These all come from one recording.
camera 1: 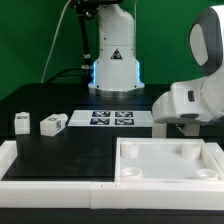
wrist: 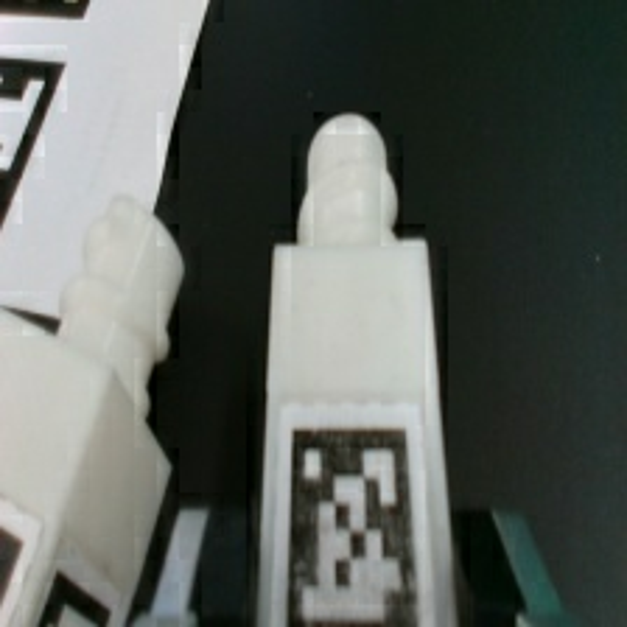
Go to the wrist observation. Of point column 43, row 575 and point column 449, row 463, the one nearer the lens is point column 43, row 575.
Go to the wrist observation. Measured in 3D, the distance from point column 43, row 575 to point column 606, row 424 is 117 millimetres.
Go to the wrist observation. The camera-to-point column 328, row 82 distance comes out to 146 millimetres.
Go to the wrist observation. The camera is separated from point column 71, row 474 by 78 millimetres.
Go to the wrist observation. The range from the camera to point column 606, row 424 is 103 millimetres.
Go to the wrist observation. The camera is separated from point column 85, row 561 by 83 millimetres.
